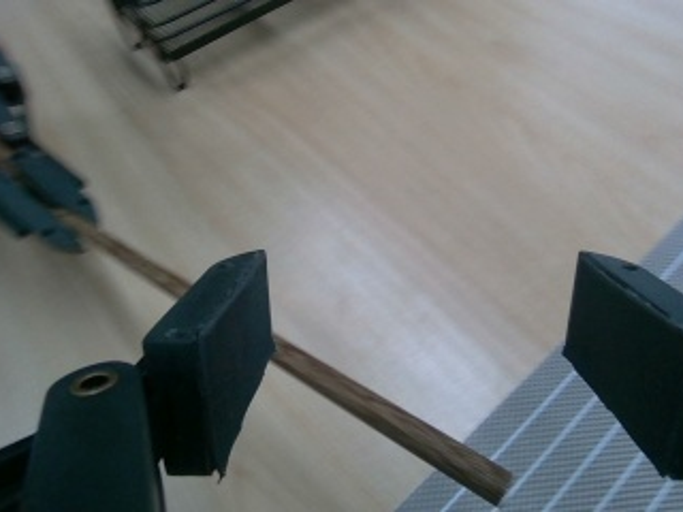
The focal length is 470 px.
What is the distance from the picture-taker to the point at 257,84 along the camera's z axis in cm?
31.5

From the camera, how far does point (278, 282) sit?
0.232 meters

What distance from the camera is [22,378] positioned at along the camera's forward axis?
8.58 inches

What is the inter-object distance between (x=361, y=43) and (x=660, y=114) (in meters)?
0.203

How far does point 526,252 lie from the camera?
0.228 metres

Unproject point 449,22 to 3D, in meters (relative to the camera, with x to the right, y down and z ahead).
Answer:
(0.080, -0.173, 0.337)

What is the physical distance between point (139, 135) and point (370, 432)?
229 mm

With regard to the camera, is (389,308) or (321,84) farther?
(321,84)

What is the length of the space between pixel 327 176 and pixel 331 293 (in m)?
0.075

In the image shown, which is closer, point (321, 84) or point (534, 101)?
point (534, 101)

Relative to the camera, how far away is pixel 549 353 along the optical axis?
200 millimetres

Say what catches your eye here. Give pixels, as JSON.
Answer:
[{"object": "chopstick", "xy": [376, 406]}]

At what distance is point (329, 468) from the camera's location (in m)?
0.184

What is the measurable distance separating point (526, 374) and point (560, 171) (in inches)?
4.84

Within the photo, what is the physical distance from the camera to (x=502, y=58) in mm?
310

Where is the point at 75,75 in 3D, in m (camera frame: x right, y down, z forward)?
(-0.184, -0.126, 0.337)

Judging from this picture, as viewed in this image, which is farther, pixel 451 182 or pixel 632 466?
pixel 451 182

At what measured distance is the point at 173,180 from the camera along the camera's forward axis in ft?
0.904
